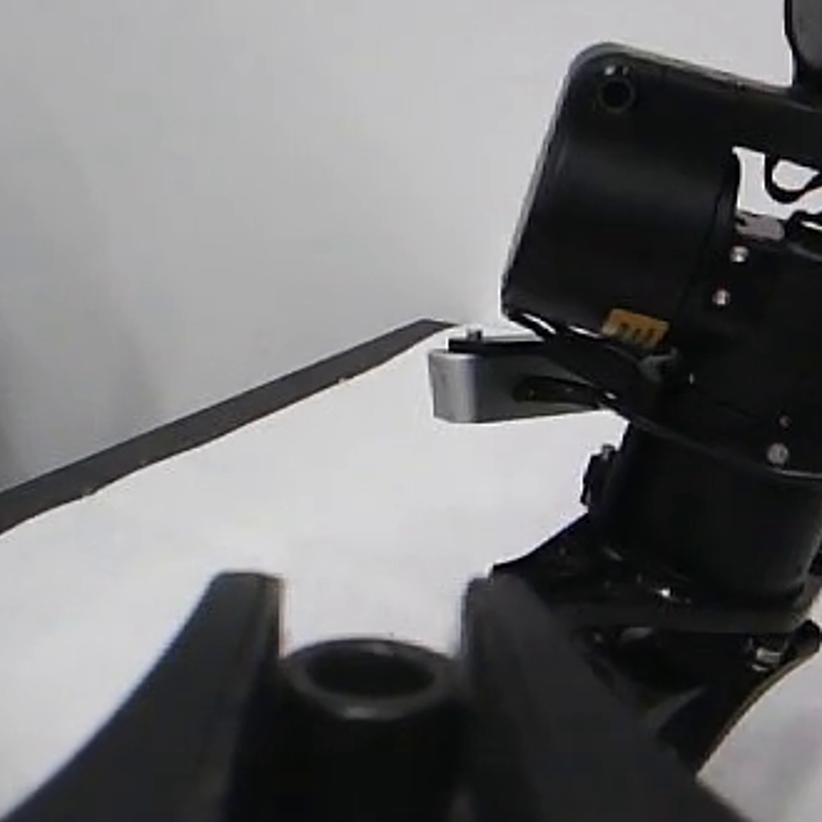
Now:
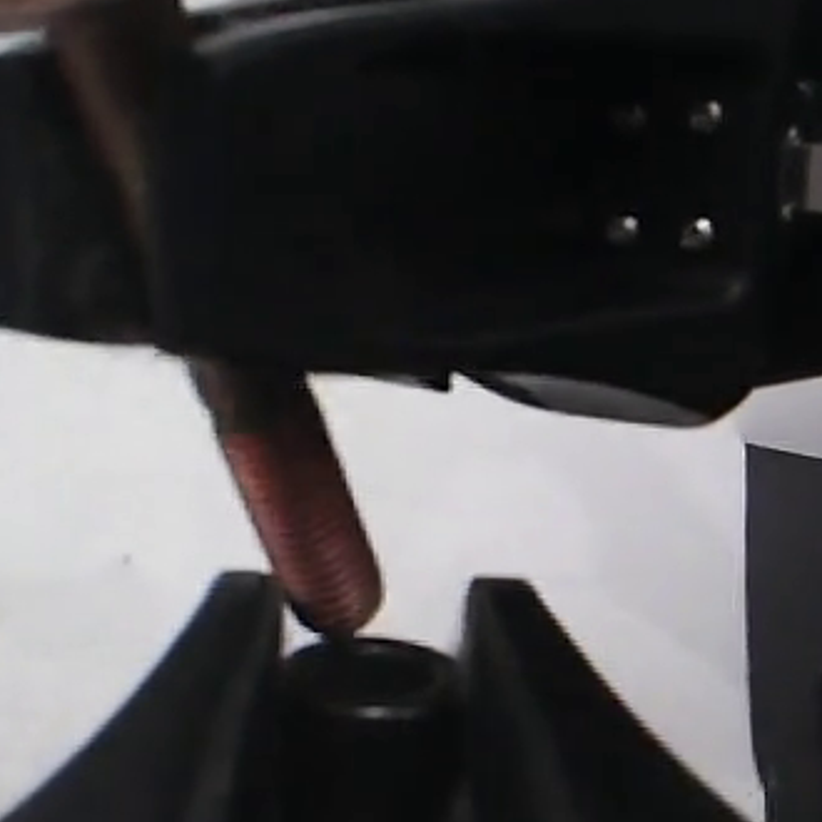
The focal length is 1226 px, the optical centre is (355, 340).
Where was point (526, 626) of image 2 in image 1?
on the gripper
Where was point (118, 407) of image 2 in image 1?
hidden
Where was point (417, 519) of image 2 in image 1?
out of view
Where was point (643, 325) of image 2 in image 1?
moved
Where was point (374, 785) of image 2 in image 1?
moved
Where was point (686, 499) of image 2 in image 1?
out of view
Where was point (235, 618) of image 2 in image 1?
on the gripper
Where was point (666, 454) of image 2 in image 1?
out of view
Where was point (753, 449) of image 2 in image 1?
out of view
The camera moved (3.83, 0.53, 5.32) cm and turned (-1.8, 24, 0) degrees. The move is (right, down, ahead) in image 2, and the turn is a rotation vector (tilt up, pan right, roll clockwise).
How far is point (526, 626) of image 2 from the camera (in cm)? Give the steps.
In image 1: it moves with the camera, so can't triangulate
Depth by eye ≈ 10.4 cm
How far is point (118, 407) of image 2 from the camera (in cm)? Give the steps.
In image 1: hidden, so can't triangulate
Depth by eye ≈ 68.4 cm
